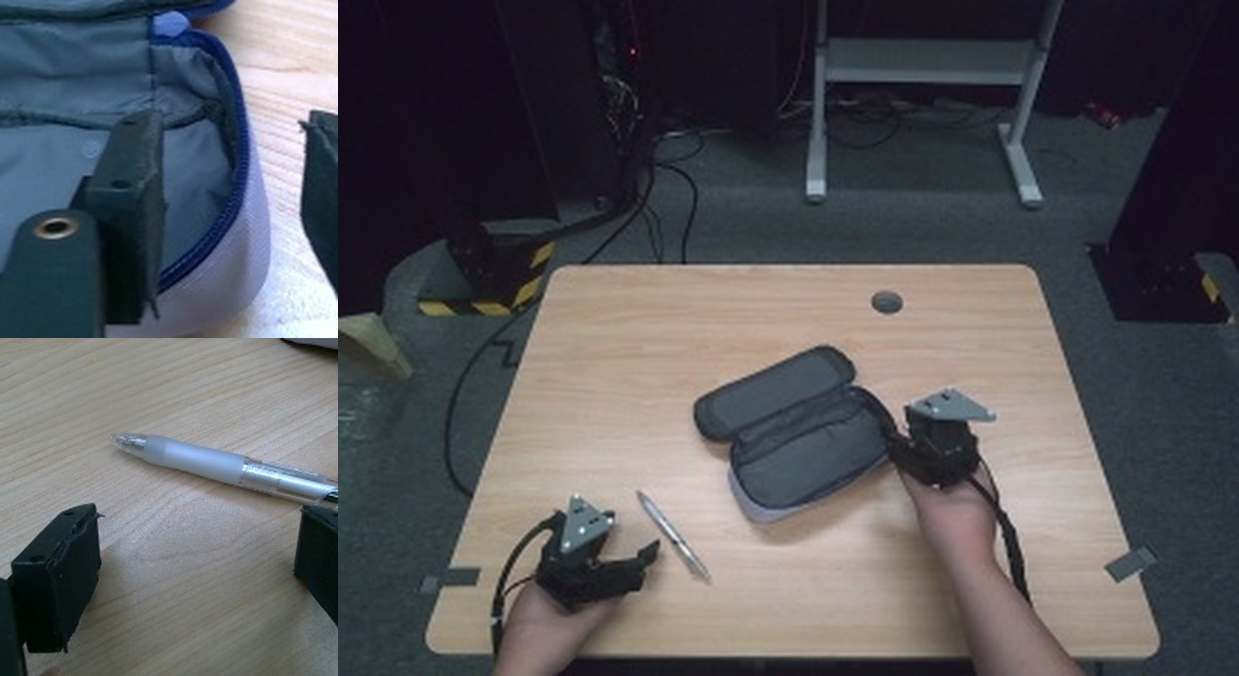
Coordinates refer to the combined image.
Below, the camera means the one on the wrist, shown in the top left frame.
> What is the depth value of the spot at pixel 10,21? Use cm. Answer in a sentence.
Its depth is about 20.0 cm.
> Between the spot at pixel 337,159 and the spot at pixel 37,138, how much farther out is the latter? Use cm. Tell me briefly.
Roughly 11.4 cm farther from the camera.
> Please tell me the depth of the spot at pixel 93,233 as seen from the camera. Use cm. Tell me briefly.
Estimated at 7.0 cm.
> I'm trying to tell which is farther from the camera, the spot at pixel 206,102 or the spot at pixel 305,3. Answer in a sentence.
I think the spot at pixel 305,3.
